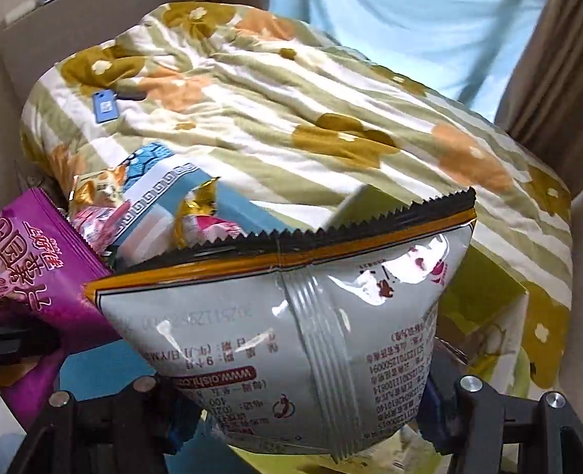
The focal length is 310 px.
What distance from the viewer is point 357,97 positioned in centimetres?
85.9

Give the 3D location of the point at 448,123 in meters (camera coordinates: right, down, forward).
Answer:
(0.477, -0.347, 0.825)

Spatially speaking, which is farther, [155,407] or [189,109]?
[189,109]

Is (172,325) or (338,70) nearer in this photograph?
(172,325)

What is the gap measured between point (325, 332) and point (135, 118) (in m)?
0.926

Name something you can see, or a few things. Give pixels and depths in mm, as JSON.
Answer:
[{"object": "box", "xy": [483, 302], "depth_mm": 335}, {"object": "blue card", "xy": [105, 106], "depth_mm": 782}]

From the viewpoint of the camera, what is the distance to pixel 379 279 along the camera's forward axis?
0.066m

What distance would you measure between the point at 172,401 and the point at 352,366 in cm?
5.0

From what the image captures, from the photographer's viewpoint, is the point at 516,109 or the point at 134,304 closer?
the point at 134,304

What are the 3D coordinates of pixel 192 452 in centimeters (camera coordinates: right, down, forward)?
(-11.2, 23.5, 27.1)

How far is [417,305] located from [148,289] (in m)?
0.061

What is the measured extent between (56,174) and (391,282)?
40.48 inches

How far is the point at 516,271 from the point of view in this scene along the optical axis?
1.955 ft

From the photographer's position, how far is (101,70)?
0.782 metres

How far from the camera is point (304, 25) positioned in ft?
3.537

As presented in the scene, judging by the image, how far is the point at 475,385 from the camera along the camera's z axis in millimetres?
69

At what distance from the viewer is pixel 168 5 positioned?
92.4cm

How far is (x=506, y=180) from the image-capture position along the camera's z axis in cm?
72.8
